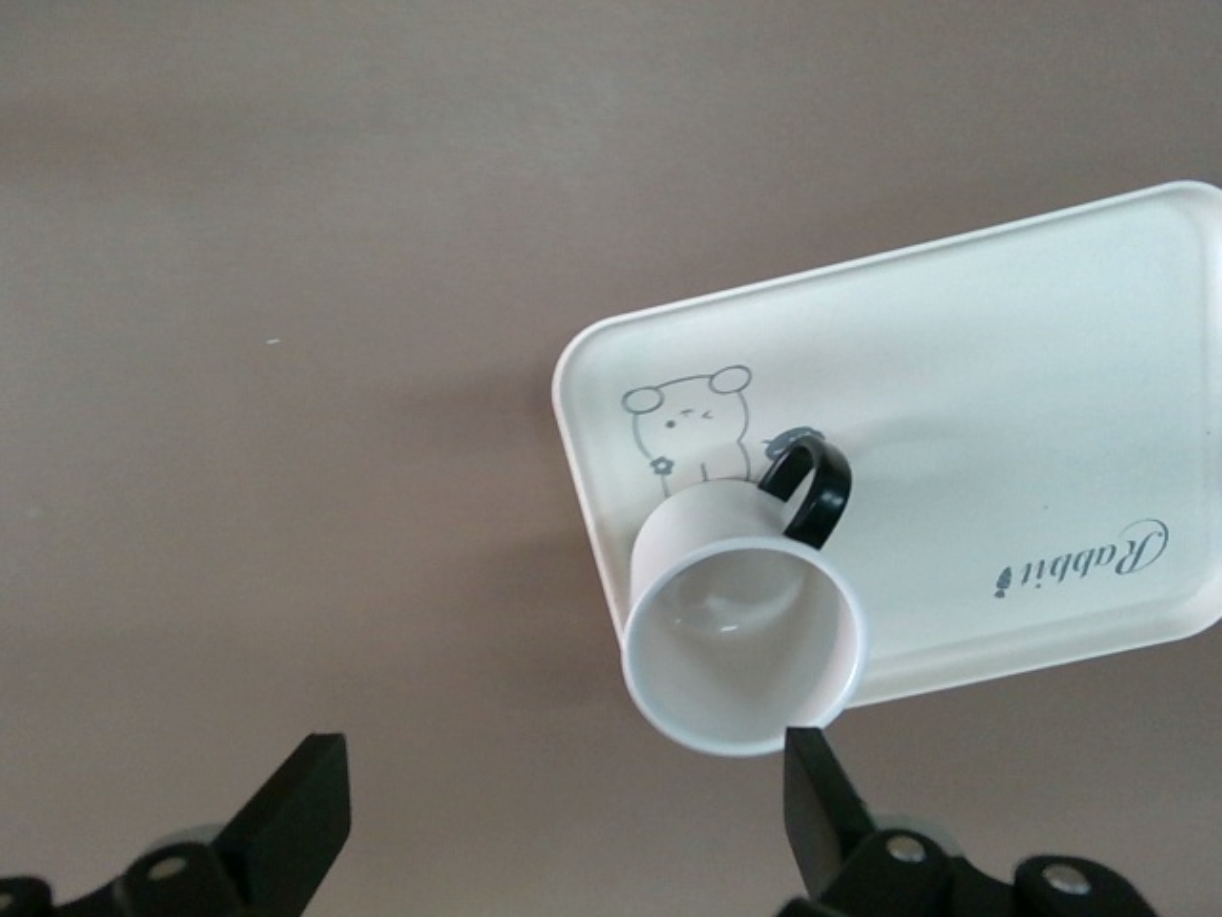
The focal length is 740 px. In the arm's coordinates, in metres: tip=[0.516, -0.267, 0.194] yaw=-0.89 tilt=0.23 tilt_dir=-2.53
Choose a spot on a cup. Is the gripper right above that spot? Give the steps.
Cup: at (745, 635)
Spot straight below the gripper: (599, 471)
Gap right in the picture ~ 0.071 m
Gap up in the picture ~ -0.086 m
Picture right, in the arm's axes = (cos(yaw), sin(yaw)) = (cos(-0.89), sin(-0.89)) = (0.629, -0.777)
Picture up, in the arm's axes = (-sin(yaw), cos(yaw)) = (0.777, 0.629)
Move = gap right * picture right + gap up * picture up = 0.071 * (0.629, -0.777) + (-0.086) * (0.777, 0.629) = (-0.022, -0.109) m
New position = tip + move = (0.516, -0.267) + (-0.022, -0.109) = (0.494, -0.376) m
Distance to move = sqrt((-0.022)**2 + (-0.109)**2) = 0.111 m
Lined up (within 0.02 m)? 0.111 >= 0.02, so no
